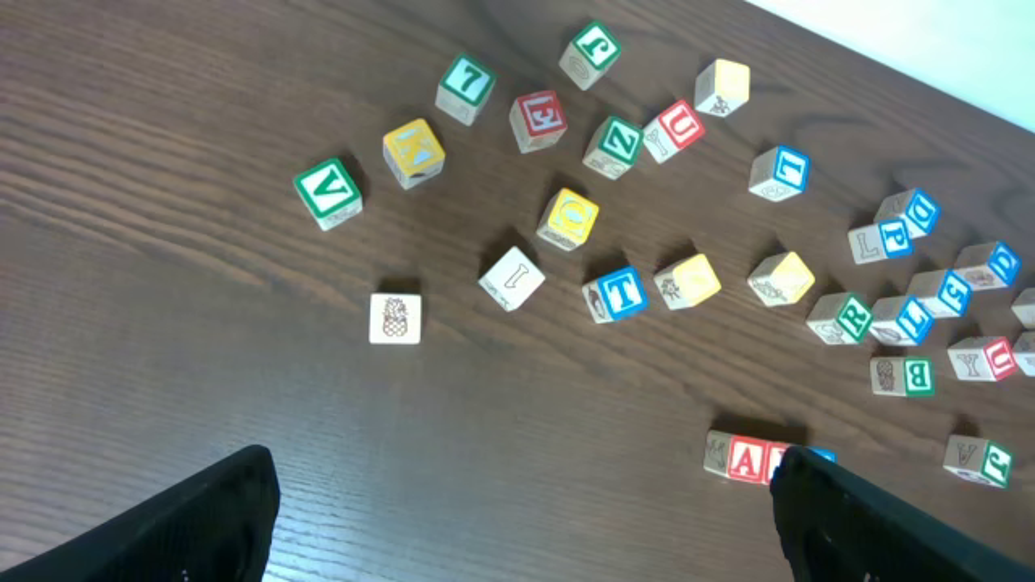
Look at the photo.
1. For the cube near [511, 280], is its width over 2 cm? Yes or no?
Yes
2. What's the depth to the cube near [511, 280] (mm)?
344 mm
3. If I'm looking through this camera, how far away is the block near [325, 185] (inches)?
12.7 in
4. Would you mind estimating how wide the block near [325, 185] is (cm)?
3.0 cm
